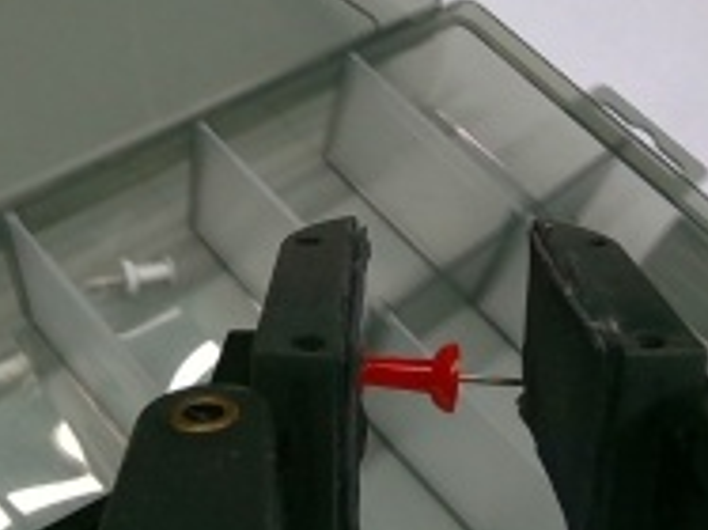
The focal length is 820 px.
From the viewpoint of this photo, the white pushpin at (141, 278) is 213 mm away.
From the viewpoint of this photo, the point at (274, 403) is 78 mm away.
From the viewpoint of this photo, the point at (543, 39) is 308 mm away.
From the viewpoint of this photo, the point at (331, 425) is 78 mm away.
